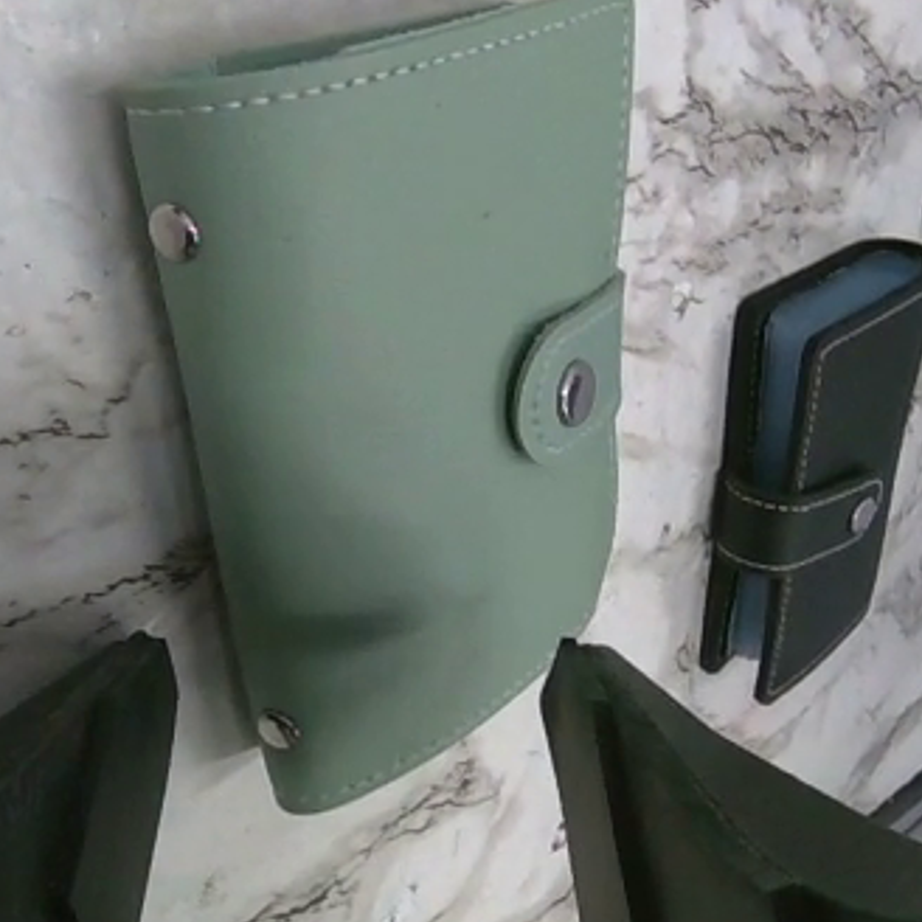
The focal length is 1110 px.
A vertical line starts at the photo's centre and slides sideways. To cross the black snap wallet before reaching a side edge, which way should it slide, right or left?
A: left
B: right
Answer: B
To bring the black snap wallet within the gripper's grasp, should the gripper travel toward the camera image's right side?
A: yes
B: no
Answer: A
